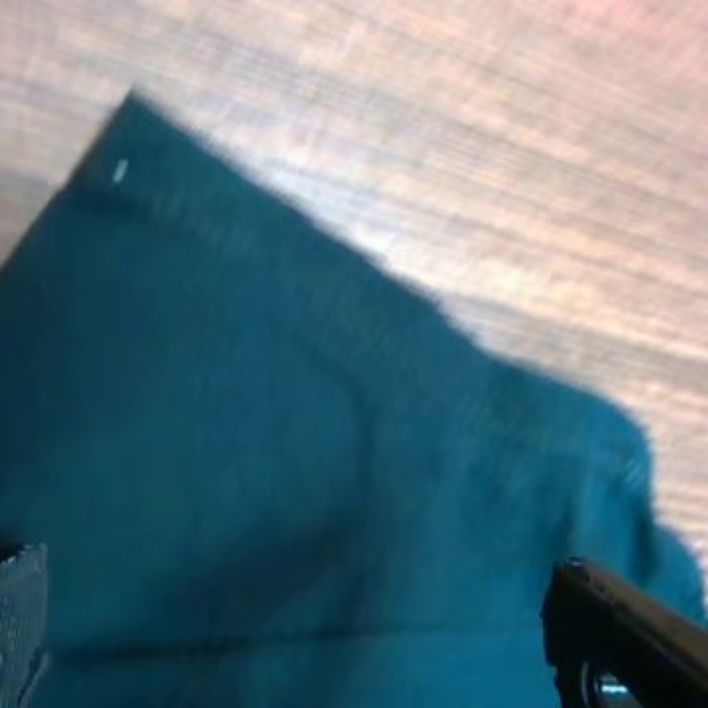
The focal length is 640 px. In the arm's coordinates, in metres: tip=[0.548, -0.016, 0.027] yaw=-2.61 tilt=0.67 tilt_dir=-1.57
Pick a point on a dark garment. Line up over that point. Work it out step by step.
Dark garment: at (305, 488)
Where the gripper would land: (236, 544)
Gap right in the picture ≈ 0.014 m
Gap up in the picture ≈ 0.010 m
Picture right, in the arm's axes = (cos(yaw), sin(yaw)) = (cos(-2.61), sin(-2.61)) = (-0.862, -0.507)
Picture up, in the arm's axes = (-sin(yaw), cos(yaw)) = (0.507, -0.862)
Move = gap right × picture right + gap up × picture up = 0.014 × (-0.862, -0.507) + 0.010 × (0.507, -0.862) = (-0.007, -0.016) m
New position = tip + move = (0.548, -0.016) + (-0.007, -0.016) = (0.541, -0.032) m
Length of the move = √((-0.007)² + (-0.016)²) = 0.017 m
Lined up already (within 0.02 m)? 0.017 < 0.02, so yes
